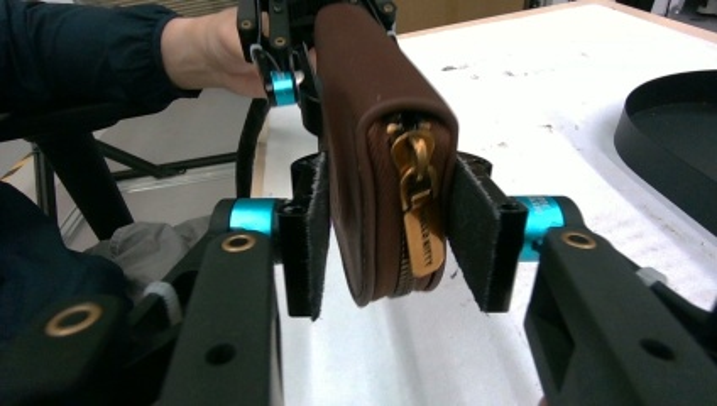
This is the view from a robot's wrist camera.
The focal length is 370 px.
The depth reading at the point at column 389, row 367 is 18.5cm.
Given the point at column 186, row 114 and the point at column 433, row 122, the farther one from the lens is the point at column 186, row 114.
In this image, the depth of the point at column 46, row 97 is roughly 36.4cm.
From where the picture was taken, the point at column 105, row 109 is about 38.1cm away.
